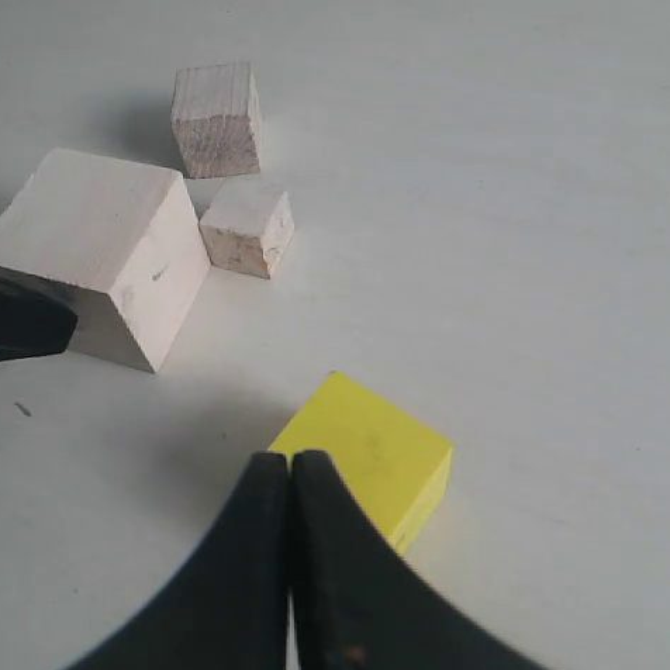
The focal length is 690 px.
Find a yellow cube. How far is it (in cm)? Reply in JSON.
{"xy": [393, 463], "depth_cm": 27.5}
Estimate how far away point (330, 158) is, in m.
0.455
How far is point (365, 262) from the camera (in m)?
0.406
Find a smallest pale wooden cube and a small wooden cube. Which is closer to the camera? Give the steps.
Smallest pale wooden cube: pixel (247, 225), depth ≈ 38.2 cm
Small wooden cube: pixel (103, 228), depth ≈ 34.2 cm
Compare the depths: 34.2 < 38.2
Closer to the camera: small wooden cube
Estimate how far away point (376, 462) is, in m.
0.276
